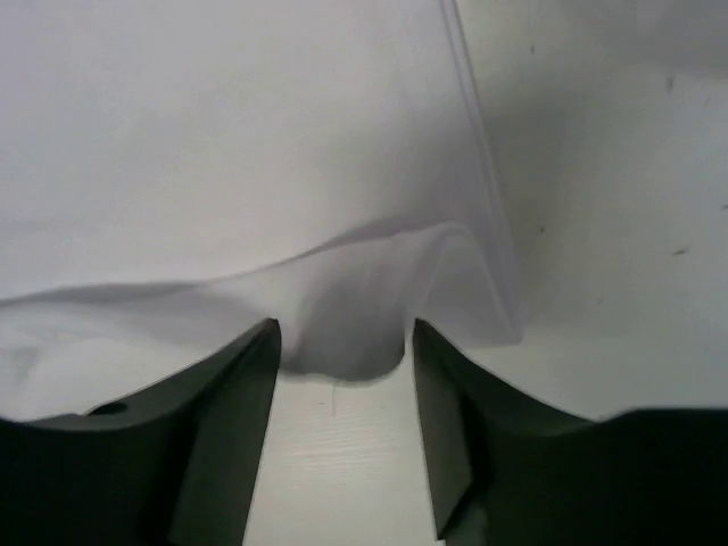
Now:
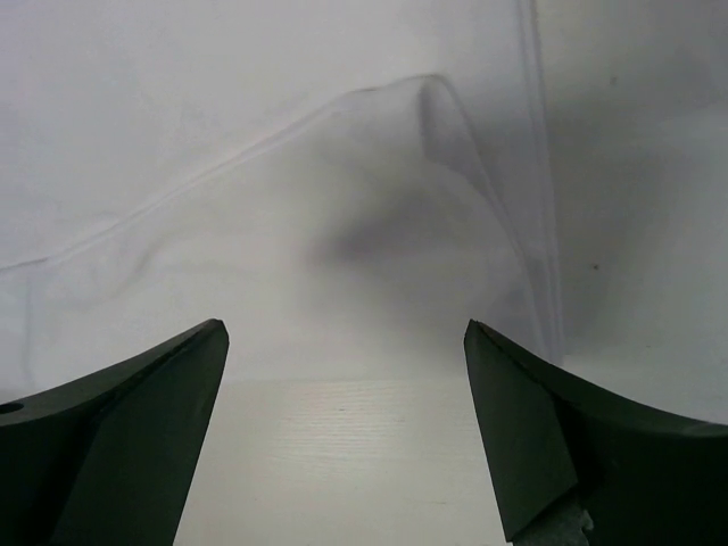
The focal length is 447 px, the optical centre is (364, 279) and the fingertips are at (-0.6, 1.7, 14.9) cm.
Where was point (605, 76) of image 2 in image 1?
[525, 49]
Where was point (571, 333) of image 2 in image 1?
[529, 297]
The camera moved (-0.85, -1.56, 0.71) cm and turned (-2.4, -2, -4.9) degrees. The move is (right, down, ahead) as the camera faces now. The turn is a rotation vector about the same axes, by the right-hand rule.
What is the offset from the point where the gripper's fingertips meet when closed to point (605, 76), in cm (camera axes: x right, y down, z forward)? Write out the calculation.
In image 1: (525, 49)
Lens distortion: small
Without the rotation = (525, 49) rotated by (2.4, 2, 4.9) degrees = (567, 37)
Shift in y = 37 - 76 = -39 px
Pixels from centre = 37 - 279 = -242 px
Depth = (focal length * move down - pixels from centre * move ahead) / shift = (447 * (-1.56) - (-242) * 0.71) / (-39) = (-697.32 - (-171.82)) / (-39) = -525.5 / (-39) = 13.5 cm
Right of the camera = (x - centre x) * depth / focal length = (605 - 364) * 13.5 / 447 = 7.3 cm
Down from the camera = (y - centre y) * depth / focal length = (76 - 279) * 13.5 / 447 = -6.1 cm
From the fingertips = (right, down, depth) - fingertips = (7.3, -6.1, 13.5) - (-0.6, 1.7, 14.9) = (7.9, -7.8, -1.4) cm
Between the fingers? no
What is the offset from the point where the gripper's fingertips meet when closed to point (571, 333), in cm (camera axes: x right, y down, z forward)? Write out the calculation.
In image 1: (529, 297)
Lens distortion: small
Without the rotation = (529, 297) rotated by (2.4, 2, 4.9) degrees = (545, 293)
Shift in y = 293 - 333 = -40 px
Pixels from centre = 293 - 279 = 14 px
Depth = (focal length * move down - pixels from centre * move ahead) / shift = (447 * (-1.56) - 14 * 0.71) / (-40) = (-697.32 - 9.94) / (-40) = -707.26 / (-40) = 17.7 cm
Right of the camera = (x - centre x) * depth / focal length = (571 - 364) * 17.7 / 447 = 8.2 cm
Down from the camera = (y - centre y) * depth / focal length = (333 - 279) * 17.7 / 447 = 2.1 cm
From the fingertips = (right, down, depth) - fingertips = (8.2, 2.1, 17.7) - (-0.6, 1.7, 14.9) = (8.8, 0.4, 2.8) cm
Between the fingers? no
